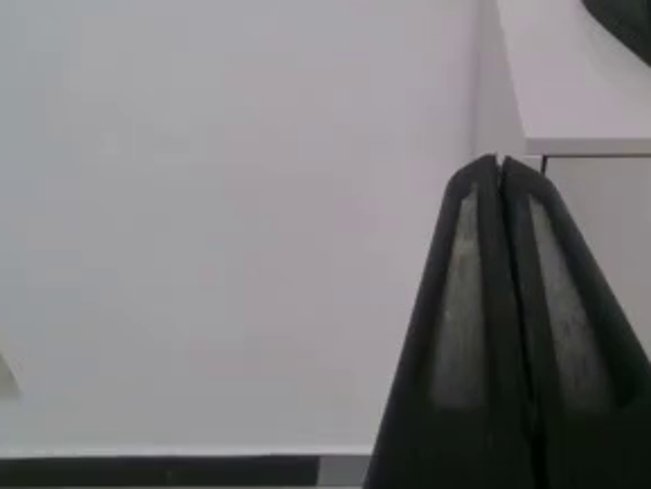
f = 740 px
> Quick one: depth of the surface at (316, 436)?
82.8 cm
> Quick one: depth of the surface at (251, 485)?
88.3 cm
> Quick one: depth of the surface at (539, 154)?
26.8 cm
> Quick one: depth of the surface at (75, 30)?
52.8 cm
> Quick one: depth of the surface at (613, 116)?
27.1 cm
